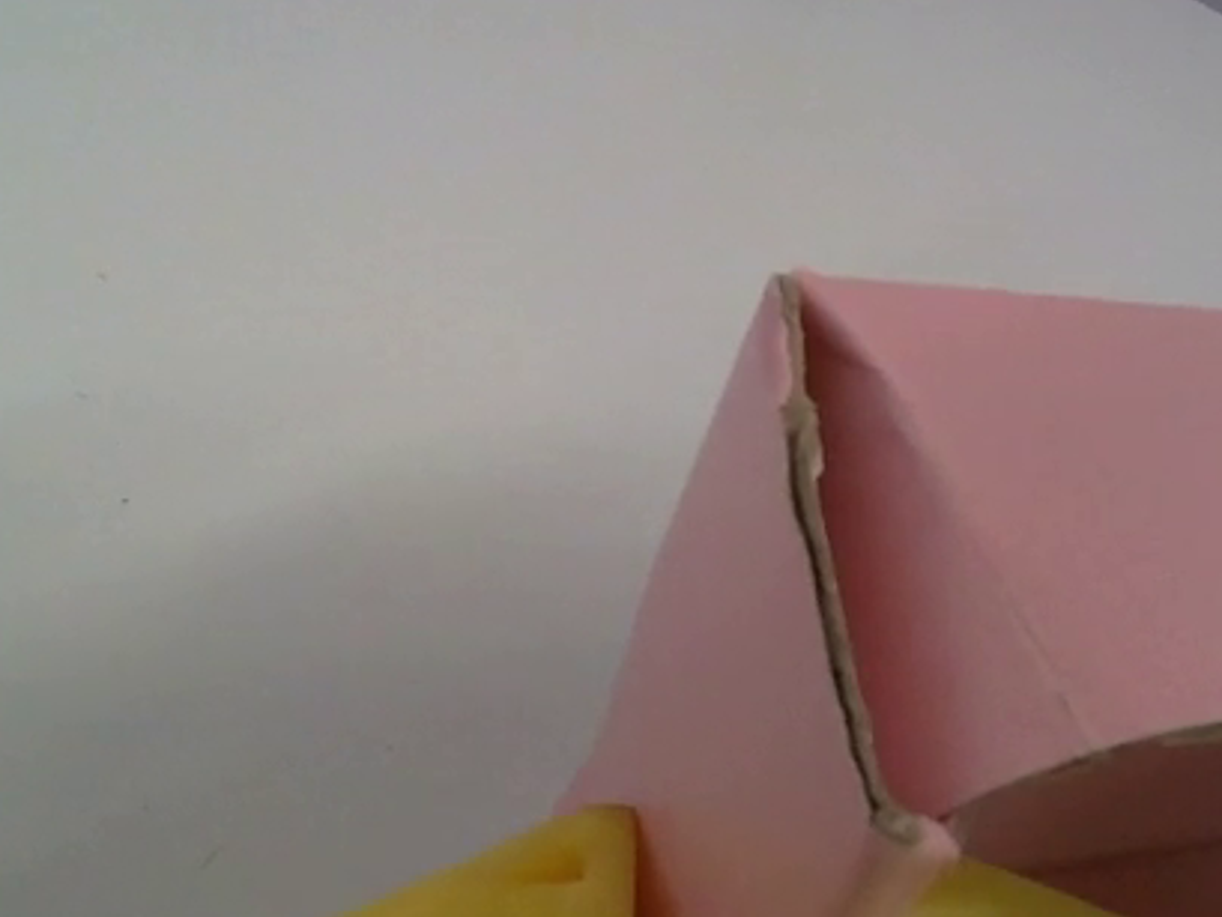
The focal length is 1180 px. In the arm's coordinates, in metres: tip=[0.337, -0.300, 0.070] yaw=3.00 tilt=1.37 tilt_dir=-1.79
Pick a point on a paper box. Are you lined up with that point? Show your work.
Paper box: at (1205, 619)
Where the gripper would land if lowered straight down: (688, 867)
Gap right in the picture ~ 0.016 m
Gap up in the picture ~ -0.004 m
Picture right, in the arm's axes = (cos(yaw), sin(yaw)) = (cos(3.00), sin(3.00)) = (-0.990, 0.141)
Picture up, in the arm's axes = (-sin(yaw), cos(yaw)) = (-0.141, -0.990)
Move = gap right * picture right + gap up * picture up = 0.016 * (-0.990, 0.141) + (-0.004) * (-0.141, -0.990) = (-0.015, 0.006) m
Target = tip + move = (0.337, -0.300) + (-0.015, 0.006) = (0.322, -0.294) m
Length of the move = sqrt((-0.015)**2 + 0.006**2) = 0.016 m
Lined up (within 0.02 m)? 0.016 < 0.02, so yes
